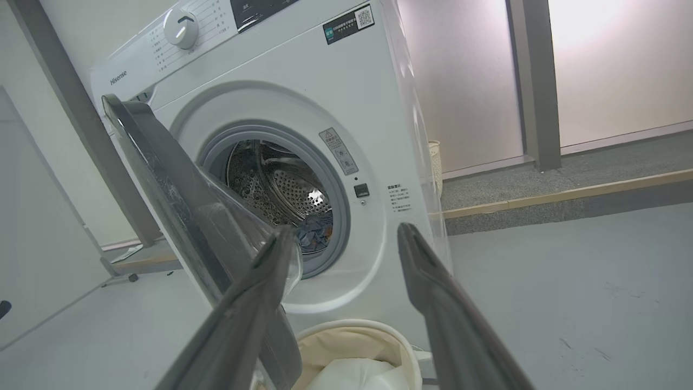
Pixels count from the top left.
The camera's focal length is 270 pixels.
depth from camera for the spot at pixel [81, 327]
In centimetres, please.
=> 145.8 cm
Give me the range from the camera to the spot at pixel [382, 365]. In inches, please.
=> 21.1 in
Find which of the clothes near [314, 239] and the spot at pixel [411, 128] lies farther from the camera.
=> the clothes near [314, 239]
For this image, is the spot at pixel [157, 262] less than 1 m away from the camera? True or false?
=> false
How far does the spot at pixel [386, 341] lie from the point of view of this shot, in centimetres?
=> 51.5 cm
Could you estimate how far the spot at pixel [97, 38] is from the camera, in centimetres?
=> 143.4 cm
